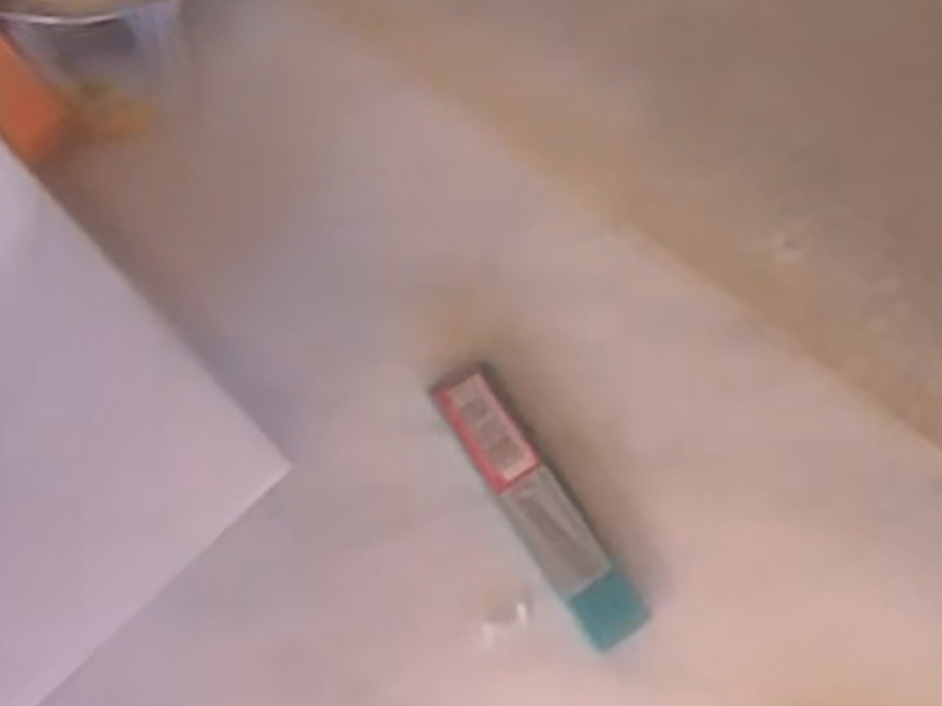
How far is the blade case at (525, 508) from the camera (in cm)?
47.0
